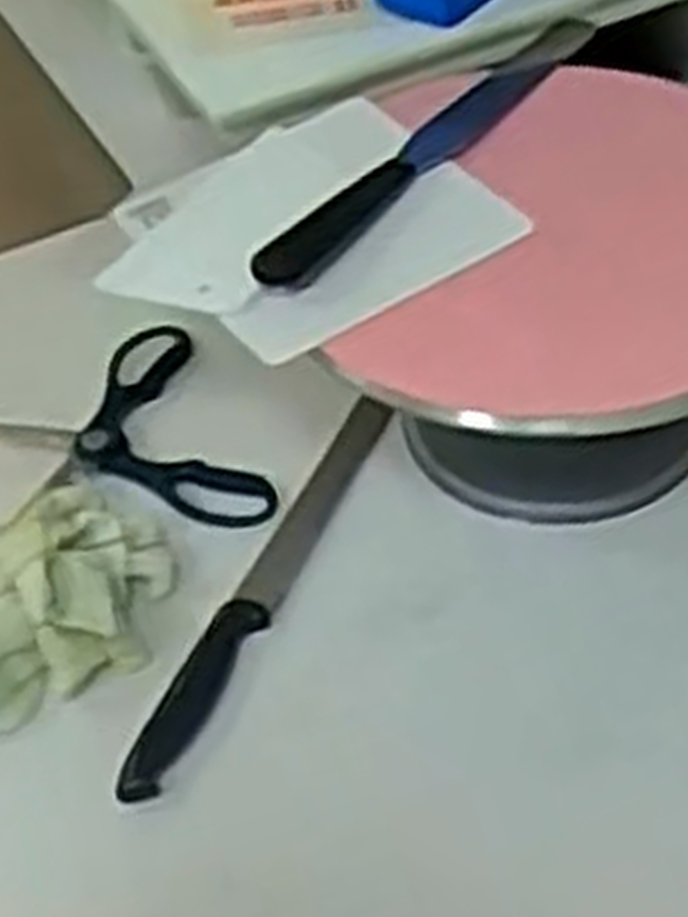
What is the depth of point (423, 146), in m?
0.891
